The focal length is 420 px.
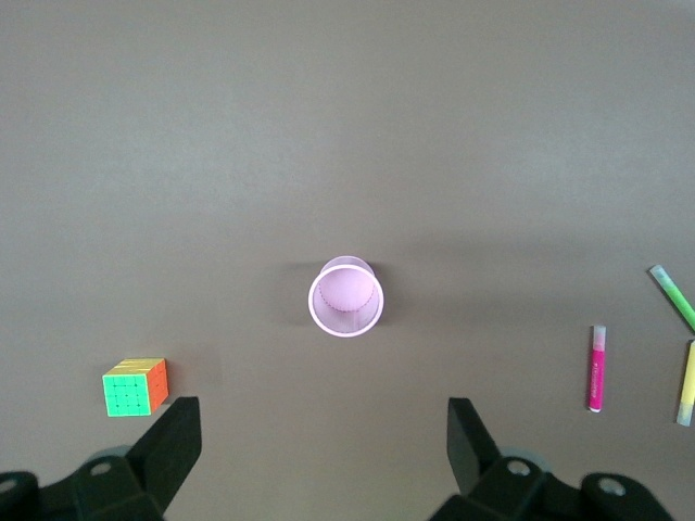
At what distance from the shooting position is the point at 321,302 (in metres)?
0.573

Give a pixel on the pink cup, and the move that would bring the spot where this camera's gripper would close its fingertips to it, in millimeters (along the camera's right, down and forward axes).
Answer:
(345, 296), offset (4, -18, 429)

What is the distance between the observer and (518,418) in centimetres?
63.7

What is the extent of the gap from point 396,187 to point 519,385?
34.9cm

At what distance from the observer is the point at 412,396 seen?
2.067 feet

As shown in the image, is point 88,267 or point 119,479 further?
point 88,267

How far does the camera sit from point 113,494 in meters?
0.093

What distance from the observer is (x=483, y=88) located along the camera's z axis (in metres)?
0.558

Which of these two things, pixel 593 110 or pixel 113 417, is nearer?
pixel 593 110

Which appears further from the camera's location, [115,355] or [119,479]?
[115,355]

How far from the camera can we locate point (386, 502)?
65.9 cm

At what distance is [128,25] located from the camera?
0.543 metres

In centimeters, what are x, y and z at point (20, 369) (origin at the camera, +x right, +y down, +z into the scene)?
(-49.0, 15.5, 61.8)

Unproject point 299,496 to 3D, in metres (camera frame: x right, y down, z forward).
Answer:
(-0.081, 0.364, 0.657)

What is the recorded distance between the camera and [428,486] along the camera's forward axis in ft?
2.148

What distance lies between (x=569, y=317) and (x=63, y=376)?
2.470 ft

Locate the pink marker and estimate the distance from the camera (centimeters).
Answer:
(594, 368), 61.9 centimeters

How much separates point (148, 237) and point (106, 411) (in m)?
0.278

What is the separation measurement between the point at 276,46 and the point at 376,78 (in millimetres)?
138
